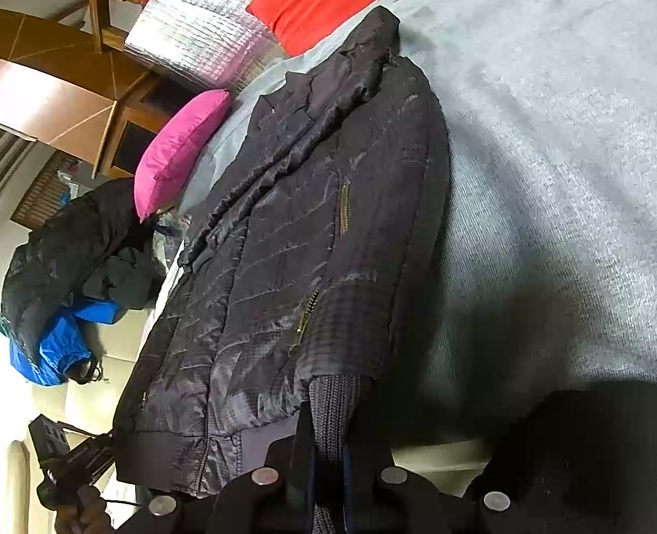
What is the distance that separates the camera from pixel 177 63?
3.307ft

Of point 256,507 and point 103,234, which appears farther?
point 103,234

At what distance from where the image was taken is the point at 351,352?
11.1 cm

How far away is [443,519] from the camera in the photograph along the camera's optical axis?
0.182 feet

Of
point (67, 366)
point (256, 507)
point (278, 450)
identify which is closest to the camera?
point (256, 507)

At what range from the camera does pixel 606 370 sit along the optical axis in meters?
0.094

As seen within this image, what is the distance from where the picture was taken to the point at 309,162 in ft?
1.112

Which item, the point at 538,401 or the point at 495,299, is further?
the point at 495,299

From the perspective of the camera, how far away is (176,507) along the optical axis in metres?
0.059

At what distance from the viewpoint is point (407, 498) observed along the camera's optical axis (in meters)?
0.064

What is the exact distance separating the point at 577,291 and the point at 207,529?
0.521ft

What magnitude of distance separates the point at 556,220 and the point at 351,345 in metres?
0.120

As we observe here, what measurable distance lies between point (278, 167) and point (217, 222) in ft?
0.505

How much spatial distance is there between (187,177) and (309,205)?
0.719m

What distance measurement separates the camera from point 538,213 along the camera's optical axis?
14.7 cm

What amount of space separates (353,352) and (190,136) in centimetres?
81.6

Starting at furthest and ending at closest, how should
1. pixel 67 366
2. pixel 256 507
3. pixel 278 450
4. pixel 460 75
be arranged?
pixel 67 366
pixel 460 75
pixel 278 450
pixel 256 507

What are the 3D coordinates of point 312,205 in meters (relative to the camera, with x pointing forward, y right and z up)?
(0.290, -0.014, 0.054)

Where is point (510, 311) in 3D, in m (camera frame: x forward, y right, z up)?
(0.142, 0.087, -0.018)

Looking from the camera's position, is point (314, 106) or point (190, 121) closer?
point (314, 106)

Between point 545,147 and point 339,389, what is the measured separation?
0.174 meters

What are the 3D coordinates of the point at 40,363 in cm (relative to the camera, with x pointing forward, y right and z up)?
(69.9, -86.9, -24.6)

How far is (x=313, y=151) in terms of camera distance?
341 mm
